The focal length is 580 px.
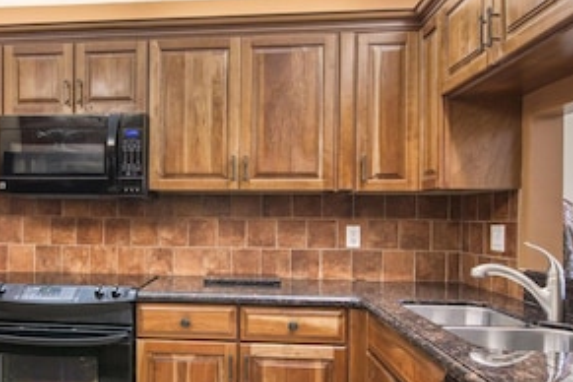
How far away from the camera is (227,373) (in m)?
2.47

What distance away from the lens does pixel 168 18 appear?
282 cm

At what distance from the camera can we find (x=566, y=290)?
7.66 ft

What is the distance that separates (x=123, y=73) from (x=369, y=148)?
125 centimetres

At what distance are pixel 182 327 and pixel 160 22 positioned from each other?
4.81 feet

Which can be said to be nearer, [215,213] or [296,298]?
[296,298]

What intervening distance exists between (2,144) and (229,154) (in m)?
1.13

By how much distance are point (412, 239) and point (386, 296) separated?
2.25 ft

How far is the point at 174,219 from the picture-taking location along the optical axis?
3.11 m

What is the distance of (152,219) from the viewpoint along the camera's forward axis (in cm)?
310

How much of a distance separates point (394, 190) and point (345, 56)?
676mm

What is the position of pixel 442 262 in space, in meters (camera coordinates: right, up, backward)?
(0.76, -0.38, -3.24)

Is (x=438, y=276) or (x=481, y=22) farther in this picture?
(x=438, y=276)

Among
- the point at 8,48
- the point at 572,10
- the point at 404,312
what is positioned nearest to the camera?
the point at 572,10

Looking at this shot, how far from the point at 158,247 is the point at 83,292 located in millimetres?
727

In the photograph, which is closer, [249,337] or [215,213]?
[249,337]

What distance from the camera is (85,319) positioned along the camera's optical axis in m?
2.39

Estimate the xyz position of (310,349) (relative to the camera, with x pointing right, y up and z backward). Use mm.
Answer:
(81, -668, -2503)

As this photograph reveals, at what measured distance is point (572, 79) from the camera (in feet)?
7.83

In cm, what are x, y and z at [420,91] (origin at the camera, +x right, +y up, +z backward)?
(58, 45, -290)

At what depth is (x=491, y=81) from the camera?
8.08ft

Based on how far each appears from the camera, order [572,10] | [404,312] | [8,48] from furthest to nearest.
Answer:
[8,48] > [404,312] > [572,10]

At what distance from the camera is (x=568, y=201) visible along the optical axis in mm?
2543
